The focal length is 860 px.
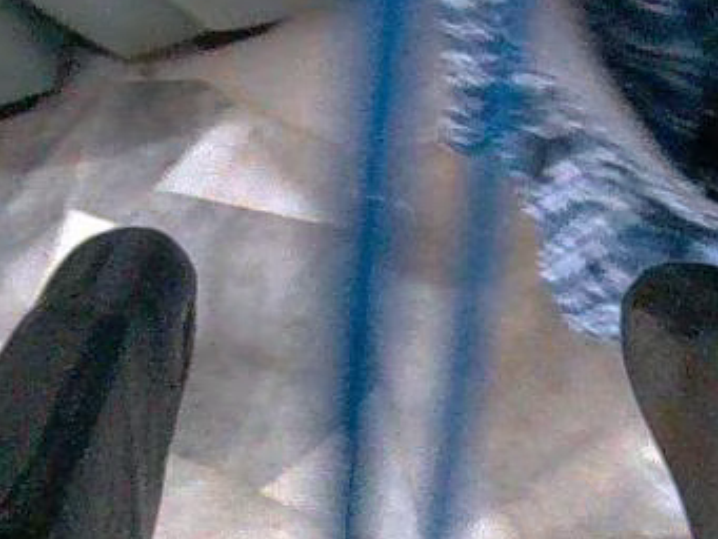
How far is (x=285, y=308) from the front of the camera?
3.163 ft

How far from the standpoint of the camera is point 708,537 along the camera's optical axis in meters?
0.084

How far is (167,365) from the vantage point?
89 millimetres

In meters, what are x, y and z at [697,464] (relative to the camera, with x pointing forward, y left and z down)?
(0.085, -0.033, 0.019)

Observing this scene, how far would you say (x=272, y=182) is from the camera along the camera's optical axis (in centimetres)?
104.8

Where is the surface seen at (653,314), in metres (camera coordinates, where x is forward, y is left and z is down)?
(0.094, -0.032, 0.005)

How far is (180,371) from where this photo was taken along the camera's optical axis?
9.8cm

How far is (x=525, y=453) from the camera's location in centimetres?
79.3

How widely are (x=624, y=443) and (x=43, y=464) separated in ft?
2.492

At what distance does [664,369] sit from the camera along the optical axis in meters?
0.092

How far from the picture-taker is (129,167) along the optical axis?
117.8cm

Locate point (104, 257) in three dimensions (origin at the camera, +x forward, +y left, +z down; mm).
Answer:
(88, 26, -1)

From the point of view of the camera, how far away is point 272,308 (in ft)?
3.193
